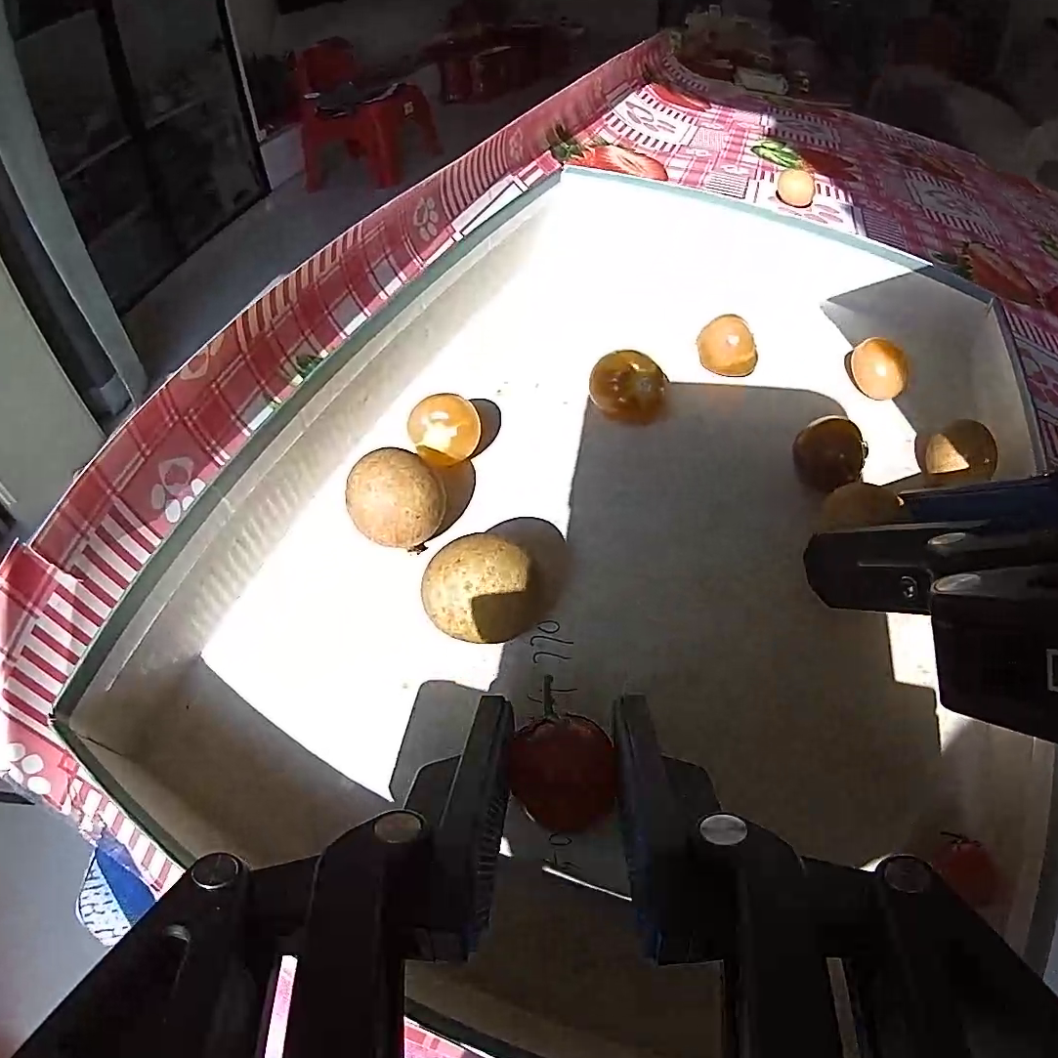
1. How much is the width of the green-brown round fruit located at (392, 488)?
1.0 inches
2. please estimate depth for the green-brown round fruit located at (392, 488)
5.5 inches
